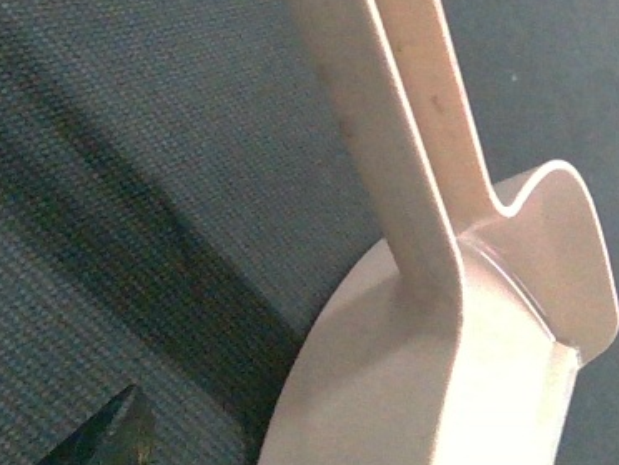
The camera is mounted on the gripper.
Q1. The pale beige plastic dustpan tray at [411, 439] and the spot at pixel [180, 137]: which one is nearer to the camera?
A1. The pale beige plastic dustpan tray at [411, 439]

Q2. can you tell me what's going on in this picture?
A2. it's a close-up of a pale beige plastic object that looks like a dustpan or scoop, with a long ridged part and a curved edge. it's resting on a dark, woven-textured surface with a shadow falling across it. a small dark shape pokes in at the bottom left.

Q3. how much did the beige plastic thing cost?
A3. can't tell from the photo

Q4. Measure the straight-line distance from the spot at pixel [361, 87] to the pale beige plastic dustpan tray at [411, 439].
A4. 6.7 cm

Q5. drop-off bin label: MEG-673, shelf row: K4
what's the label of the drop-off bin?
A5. the drop-off bin label is MEG-673.

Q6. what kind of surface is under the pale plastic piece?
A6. a dark woven-looking surface

